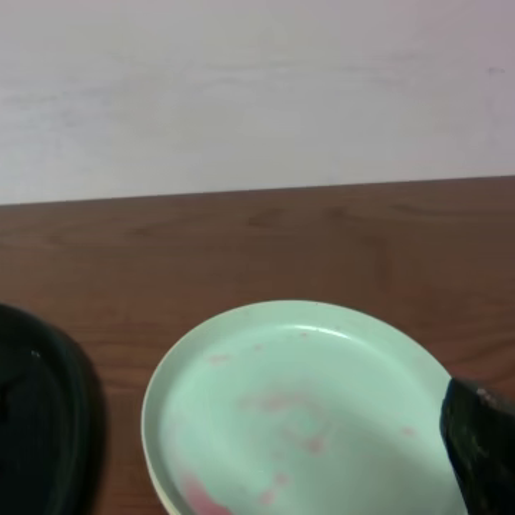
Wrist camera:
[INFO] the plate at 296,391 L/R: Right
[INFO] viewer distance to the plate at 296,391: 11.8 inches
